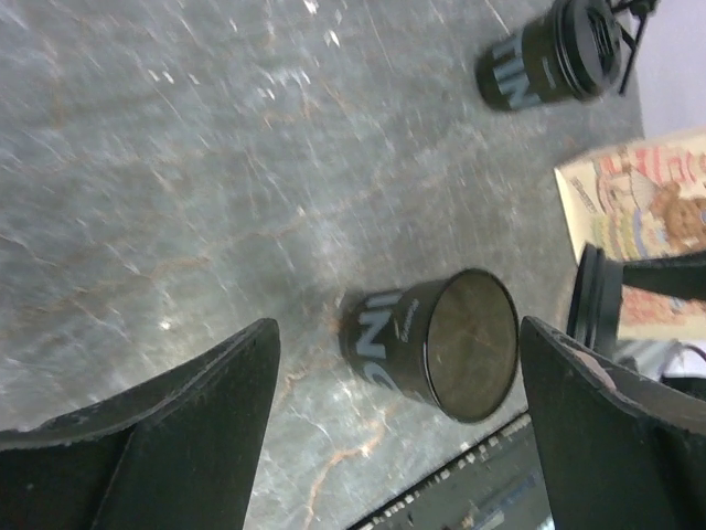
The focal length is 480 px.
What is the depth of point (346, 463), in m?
0.321
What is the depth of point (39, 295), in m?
0.212
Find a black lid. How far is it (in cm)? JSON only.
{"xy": [589, 27], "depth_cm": 38.0}
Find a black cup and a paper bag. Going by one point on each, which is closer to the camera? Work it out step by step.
Black cup: pixel (429, 334), depth: about 25.1 cm
Paper bag: pixel (670, 195), depth: about 46.6 cm
Compare the depths: 25.1 < 46.6
Answer: black cup
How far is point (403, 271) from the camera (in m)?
0.366
